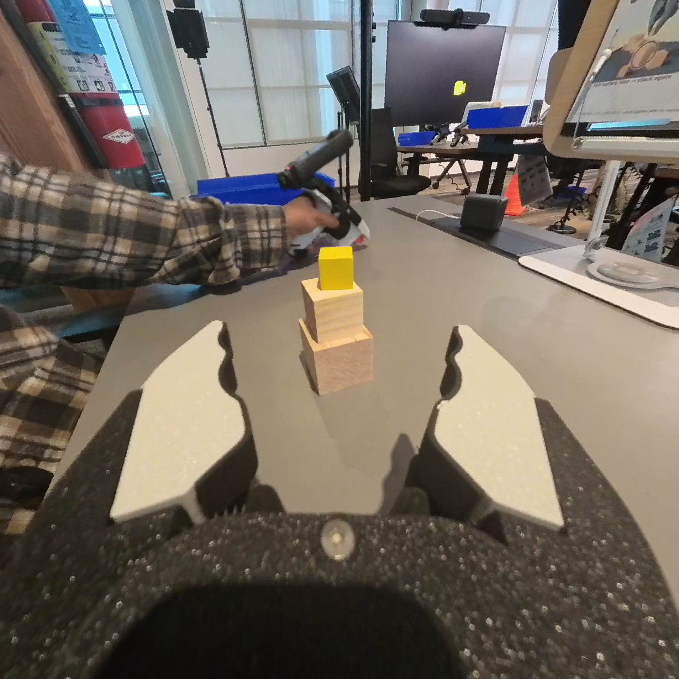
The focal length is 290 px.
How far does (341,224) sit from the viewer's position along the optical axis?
0.475 m

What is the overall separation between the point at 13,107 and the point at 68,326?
1.525 feet

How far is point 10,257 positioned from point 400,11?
6.057 meters

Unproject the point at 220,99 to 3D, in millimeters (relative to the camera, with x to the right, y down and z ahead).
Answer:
(-1709, -3440, 4098)

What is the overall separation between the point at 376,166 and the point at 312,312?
8.475ft

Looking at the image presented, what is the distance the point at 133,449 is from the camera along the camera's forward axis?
6.7cm

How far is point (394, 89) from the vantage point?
3.607 metres

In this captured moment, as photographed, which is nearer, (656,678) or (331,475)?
(656,678)

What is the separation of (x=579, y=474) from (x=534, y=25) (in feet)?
25.636

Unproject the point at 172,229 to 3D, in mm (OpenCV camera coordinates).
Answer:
(-202, -134, 347)

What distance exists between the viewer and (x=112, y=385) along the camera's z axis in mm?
275

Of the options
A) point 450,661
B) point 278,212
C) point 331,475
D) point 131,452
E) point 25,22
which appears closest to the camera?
point 450,661

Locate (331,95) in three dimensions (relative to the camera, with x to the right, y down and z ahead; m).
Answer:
(-0.136, -3.848, 4.523)

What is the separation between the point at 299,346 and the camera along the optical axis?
31.0 centimetres

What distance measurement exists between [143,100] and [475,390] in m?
5.294

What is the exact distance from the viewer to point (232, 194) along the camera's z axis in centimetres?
52.9

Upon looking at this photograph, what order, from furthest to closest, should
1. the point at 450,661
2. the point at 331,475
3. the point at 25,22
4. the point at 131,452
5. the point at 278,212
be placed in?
the point at 25,22, the point at 278,212, the point at 331,475, the point at 131,452, the point at 450,661

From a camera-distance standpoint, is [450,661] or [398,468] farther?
[398,468]

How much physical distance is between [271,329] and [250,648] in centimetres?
31.6

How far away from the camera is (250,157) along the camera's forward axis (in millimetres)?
4533

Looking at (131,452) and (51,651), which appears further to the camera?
(131,452)

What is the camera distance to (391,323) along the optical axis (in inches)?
13.29

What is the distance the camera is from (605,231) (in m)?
2.568
